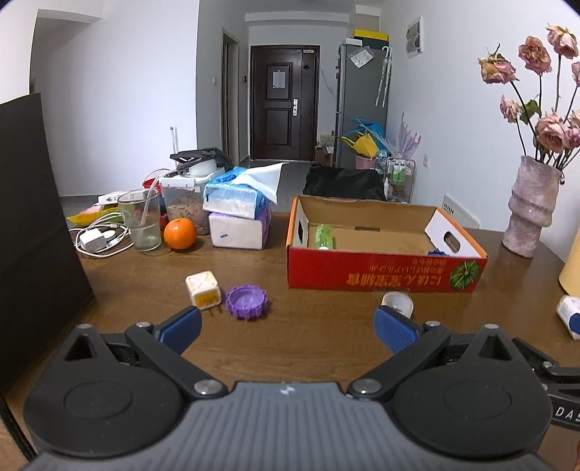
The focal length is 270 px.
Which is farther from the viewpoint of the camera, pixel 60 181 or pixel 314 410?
pixel 60 181

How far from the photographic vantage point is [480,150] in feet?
3.412

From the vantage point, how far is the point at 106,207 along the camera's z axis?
1.853 ft

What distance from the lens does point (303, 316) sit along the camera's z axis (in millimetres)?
352

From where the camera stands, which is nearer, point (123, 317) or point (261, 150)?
point (123, 317)

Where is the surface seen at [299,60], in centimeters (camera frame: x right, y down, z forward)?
(17.3, -306.4, 385.9)

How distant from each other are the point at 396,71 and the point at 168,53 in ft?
7.667

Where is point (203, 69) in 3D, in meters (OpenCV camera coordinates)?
(-0.906, -1.831, 2.369)

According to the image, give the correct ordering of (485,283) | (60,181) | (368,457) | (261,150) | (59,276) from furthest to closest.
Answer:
(261,150) > (60,181) > (485,283) > (59,276) > (368,457)

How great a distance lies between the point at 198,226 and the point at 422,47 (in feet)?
7.056

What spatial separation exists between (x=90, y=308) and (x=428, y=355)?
1.449 ft

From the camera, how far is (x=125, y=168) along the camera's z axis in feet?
8.738

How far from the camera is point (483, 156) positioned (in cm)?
102.2

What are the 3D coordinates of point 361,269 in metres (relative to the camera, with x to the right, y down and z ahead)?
(0.104, 0.039, 0.377)

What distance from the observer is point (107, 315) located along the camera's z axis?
12.70 inches

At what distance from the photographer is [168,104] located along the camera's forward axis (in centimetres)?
232.7

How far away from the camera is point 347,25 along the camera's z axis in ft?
11.081

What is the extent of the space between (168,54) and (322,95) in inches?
110.15

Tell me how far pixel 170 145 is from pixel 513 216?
113.14 inches

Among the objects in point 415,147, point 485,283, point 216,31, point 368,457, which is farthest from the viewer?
point 216,31

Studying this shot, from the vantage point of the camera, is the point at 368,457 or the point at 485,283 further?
the point at 485,283

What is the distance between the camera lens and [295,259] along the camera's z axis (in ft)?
1.236

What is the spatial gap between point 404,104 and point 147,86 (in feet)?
8.456
